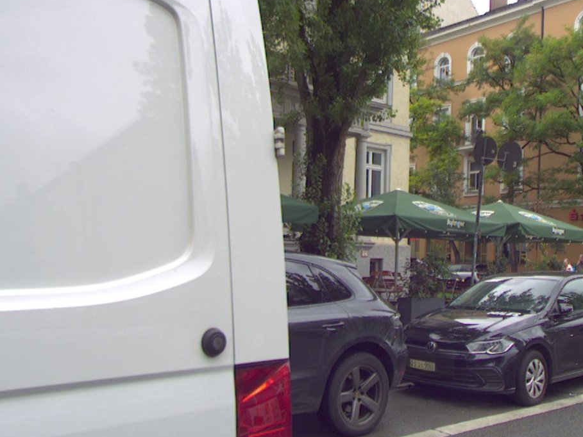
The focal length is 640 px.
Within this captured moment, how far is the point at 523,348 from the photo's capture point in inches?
257

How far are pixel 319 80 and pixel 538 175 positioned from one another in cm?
3513

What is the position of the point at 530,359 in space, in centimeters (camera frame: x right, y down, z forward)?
(255, 144, 651)

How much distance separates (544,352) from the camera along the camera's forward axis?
22.1 feet

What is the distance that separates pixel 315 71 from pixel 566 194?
3880 cm

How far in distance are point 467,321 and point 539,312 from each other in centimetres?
84

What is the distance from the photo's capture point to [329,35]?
1491 millimetres

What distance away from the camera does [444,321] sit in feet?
23.2

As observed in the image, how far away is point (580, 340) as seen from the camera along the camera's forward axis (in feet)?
23.2

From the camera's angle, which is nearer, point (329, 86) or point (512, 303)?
point (329, 86)

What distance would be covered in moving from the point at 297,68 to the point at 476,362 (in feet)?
18.6

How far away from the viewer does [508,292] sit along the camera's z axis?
345 inches

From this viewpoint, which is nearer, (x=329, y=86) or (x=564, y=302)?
(x=329, y=86)

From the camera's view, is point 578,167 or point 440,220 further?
point 578,167

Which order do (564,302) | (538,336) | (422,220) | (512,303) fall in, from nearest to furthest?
(538,336) < (564,302) < (512,303) < (422,220)

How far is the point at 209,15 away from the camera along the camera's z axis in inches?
51.3

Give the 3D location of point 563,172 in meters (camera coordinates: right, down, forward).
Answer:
(16.19, -2.62, 36.94)

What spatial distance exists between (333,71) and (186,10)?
0.37 metres

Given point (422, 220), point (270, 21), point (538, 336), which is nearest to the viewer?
point (270, 21)

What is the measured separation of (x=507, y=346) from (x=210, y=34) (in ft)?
20.1

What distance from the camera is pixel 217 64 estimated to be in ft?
4.28

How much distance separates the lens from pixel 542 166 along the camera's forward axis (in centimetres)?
3418

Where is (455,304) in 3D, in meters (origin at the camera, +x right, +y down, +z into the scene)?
(2.14, 1.08, 8.10)
